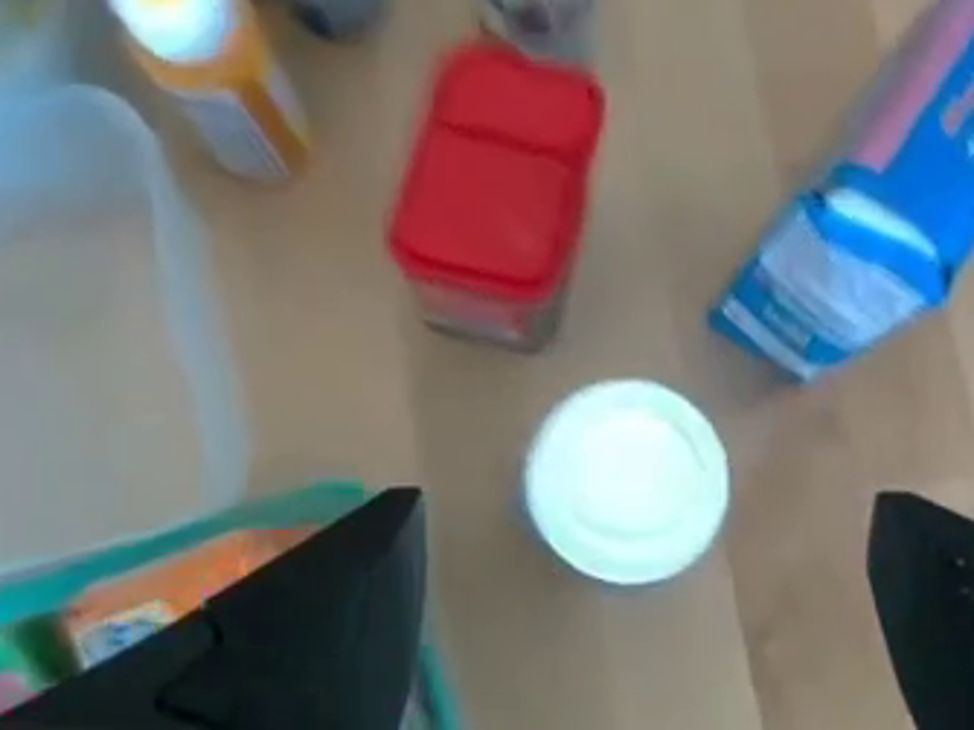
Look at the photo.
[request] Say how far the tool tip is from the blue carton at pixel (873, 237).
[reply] approximately 11.9cm
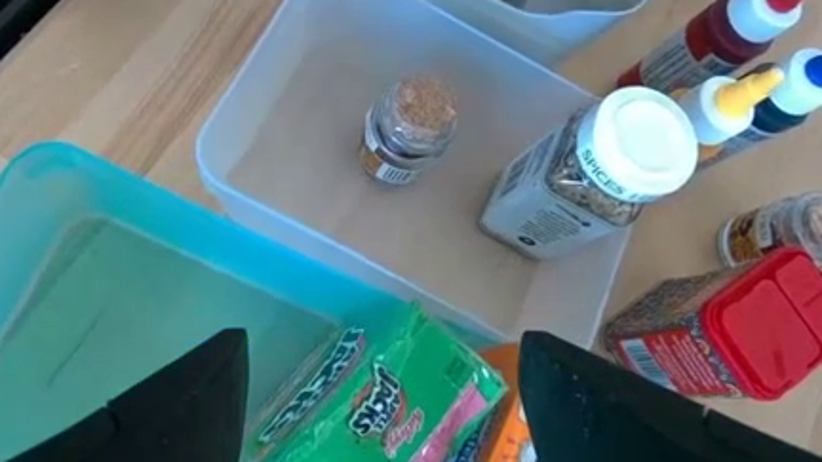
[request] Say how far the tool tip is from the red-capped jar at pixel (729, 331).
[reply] approximately 21.4cm
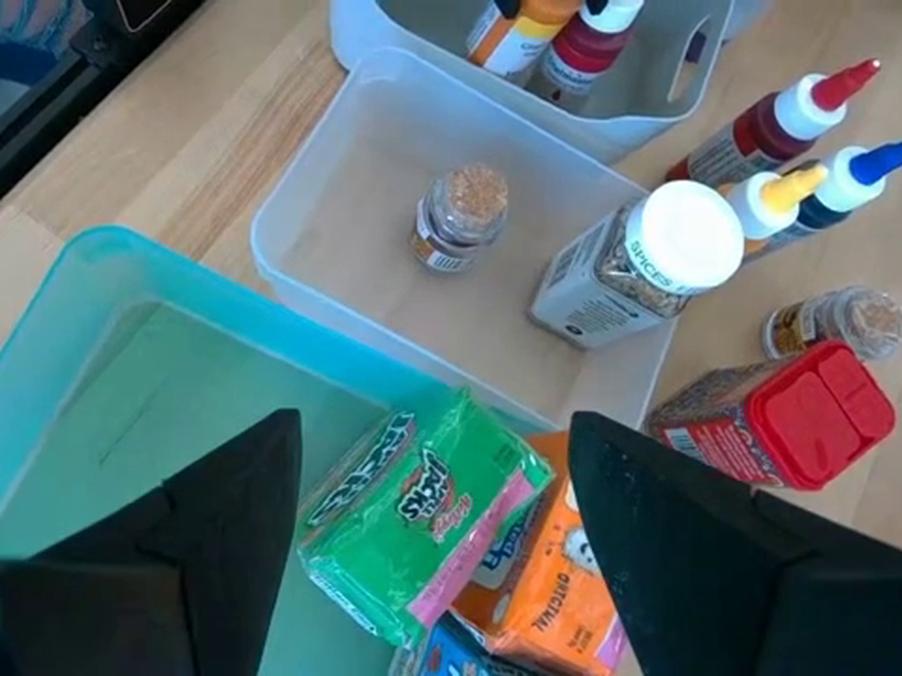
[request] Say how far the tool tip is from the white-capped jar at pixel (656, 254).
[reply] approximately 16.4cm
